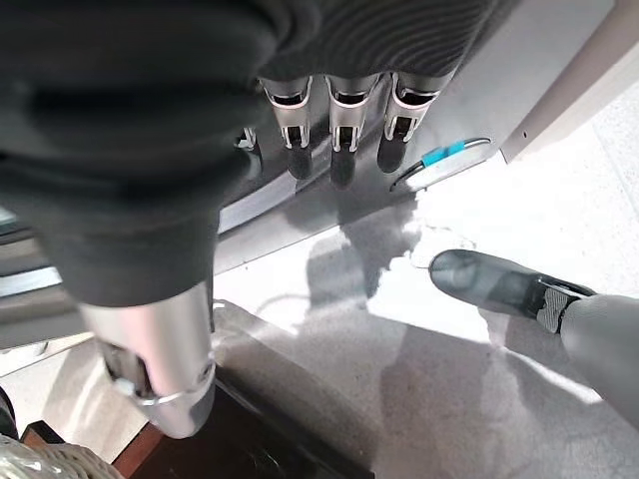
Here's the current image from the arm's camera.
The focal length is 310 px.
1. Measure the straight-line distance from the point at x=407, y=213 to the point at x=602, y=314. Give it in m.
0.28 m or so.
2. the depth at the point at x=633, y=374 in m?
Approximately 0.20 m.
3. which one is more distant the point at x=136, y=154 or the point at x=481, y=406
The point at x=481, y=406, it's more distant.
